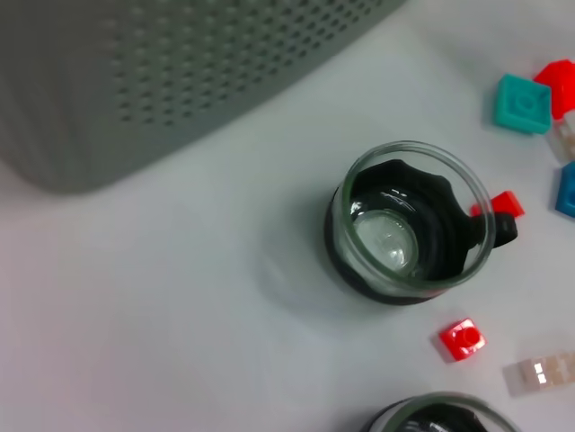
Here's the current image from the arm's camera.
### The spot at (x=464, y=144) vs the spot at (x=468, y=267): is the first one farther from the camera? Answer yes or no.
Yes.

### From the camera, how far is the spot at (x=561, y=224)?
13.0 inches.

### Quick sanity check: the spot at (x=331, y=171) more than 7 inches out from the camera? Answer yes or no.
Yes.

